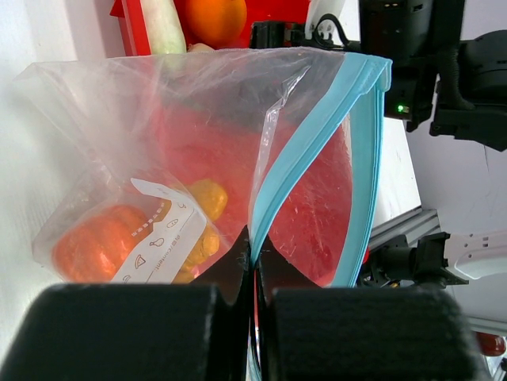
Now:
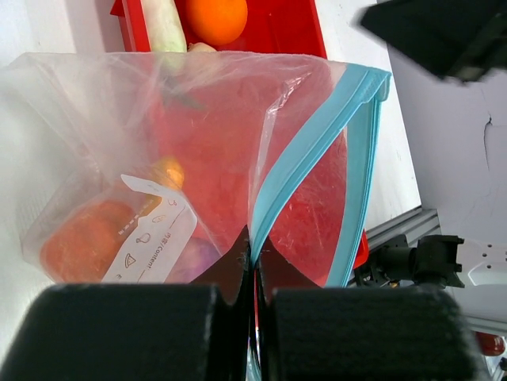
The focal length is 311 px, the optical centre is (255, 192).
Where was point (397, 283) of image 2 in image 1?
[397, 283]
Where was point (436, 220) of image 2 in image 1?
[436, 220]
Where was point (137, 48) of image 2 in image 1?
[137, 50]
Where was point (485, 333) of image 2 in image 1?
[485, 333]
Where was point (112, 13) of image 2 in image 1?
[111, 13]
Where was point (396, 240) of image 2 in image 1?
[396, 240]
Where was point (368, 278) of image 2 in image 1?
[369, 278]
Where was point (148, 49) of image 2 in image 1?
[148, 51]
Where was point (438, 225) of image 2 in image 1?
[438, 225]
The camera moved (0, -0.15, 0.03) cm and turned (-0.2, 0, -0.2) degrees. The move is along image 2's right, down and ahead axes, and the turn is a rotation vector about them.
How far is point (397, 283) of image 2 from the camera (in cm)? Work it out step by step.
Same point in image 1: (397, 283)
Lens distortion: small
With the camera's turn undone = (397, 283) rotated by (0.2, 0, 0.2) degrees = (397, 282)
Shift in y = 282 - 283 = -1 px, too small to triangulate
Estimated depth ≈ 58.4 cm
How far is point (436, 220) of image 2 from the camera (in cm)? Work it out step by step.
Same point in image 1: (436, 220)
Lens distortion: small
With the camera's turn undone = (436, 220) rotated by (0.2, 0, 0.2) degrees = (436, 220)
Shift in x = 436 - 436 = 0 px, too small to triangulate
Estimated depth ≈ 82.4 cm
